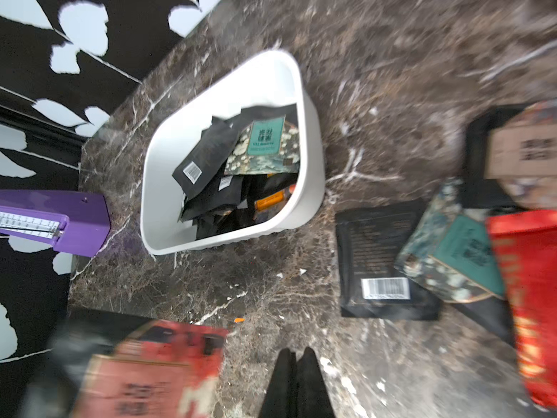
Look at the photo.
1. What's the left-right separation from the fingertips to the red bag at [554, 250] (mm)?
Taken left-right from the claw, the red bag at [554, 250] is located 161 mm to the right.
2. Does the end effector need a leftward or rightward shift to align with the barcode at [380, 288]?
Compared with the jaws, the barcode at [380, 288] is off to the right.
3. Measured only along the gripper's pointing direction, how far away from the fingertips is the red bag at [554, 250] (mm)?
The axial distance from the jaws to the red bag at [554, 250] is 64 mm.
4. In the gripper frame, what's the up/down move from the current aim to the red bag at [554, 250] (mm)?
Seen from the wrist camera, the red bag at [554, 250] sits off the gripper axis vertically, at 6 mm up.
